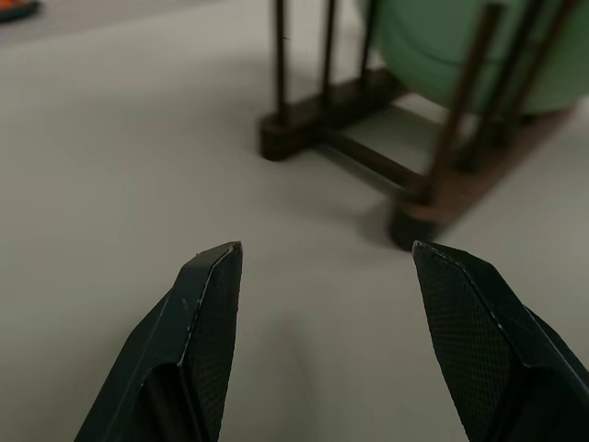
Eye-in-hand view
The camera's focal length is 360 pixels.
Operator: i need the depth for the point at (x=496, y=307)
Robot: 66 mm.
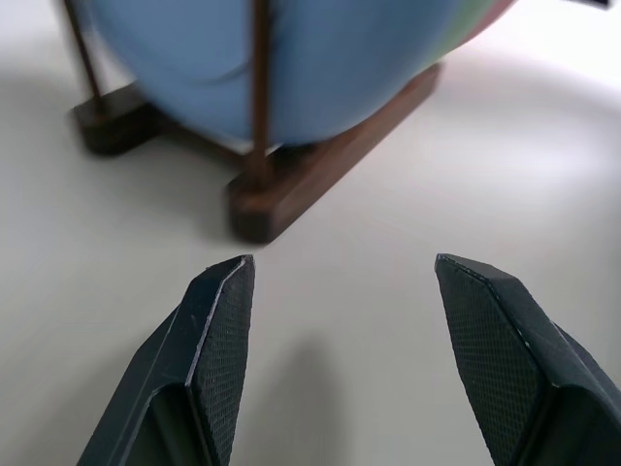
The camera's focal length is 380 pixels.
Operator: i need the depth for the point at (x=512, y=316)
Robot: 67 mm.
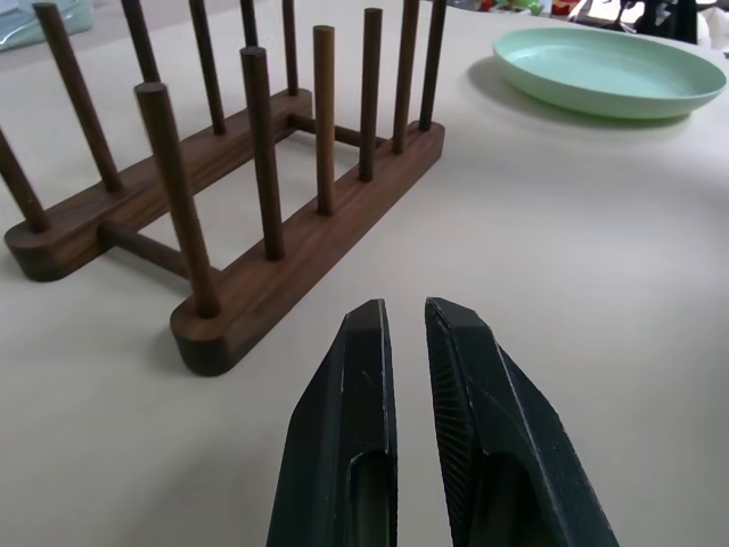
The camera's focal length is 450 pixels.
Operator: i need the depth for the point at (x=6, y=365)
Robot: 161 mm.
